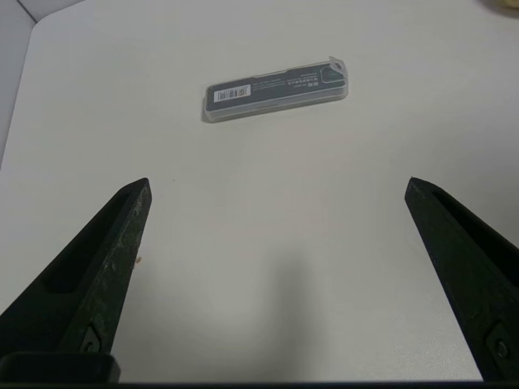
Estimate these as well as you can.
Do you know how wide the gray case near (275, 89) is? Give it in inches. It's about 1.4 inches across.
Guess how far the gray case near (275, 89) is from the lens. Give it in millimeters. That's 302 millimeters.
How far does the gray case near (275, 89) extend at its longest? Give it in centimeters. Probably 12.8 centimeters.
